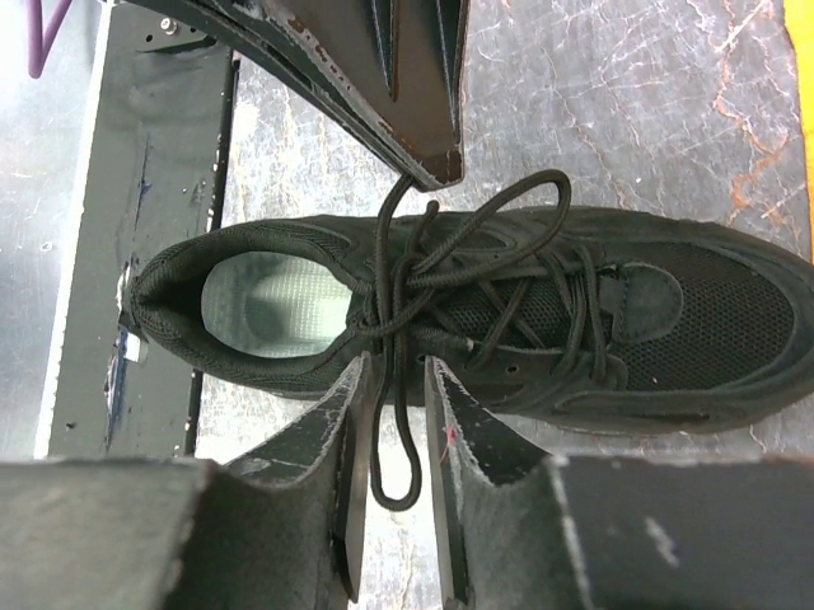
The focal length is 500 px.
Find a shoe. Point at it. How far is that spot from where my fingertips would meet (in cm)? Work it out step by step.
Where the fingertips would meet: pixel (398, 375), depth ≈ 14.9 cm
Shoe: pixel (583, 318), depth ≈ 16.8 cm
Forward = object depth − fingertip depth = 16.8 − 14.9 = 1.9 cm
Right of the fingertips ≈ 6.2 cm
Down from the fingertips ≈ -1.7 cm
Distance = √(forward² + right² + down²) = √(1.9² + 6.2² + (-1.7)²) = 6.7 cm
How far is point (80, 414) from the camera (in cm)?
33.6
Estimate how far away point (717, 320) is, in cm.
17.1
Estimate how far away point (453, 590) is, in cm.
9.2
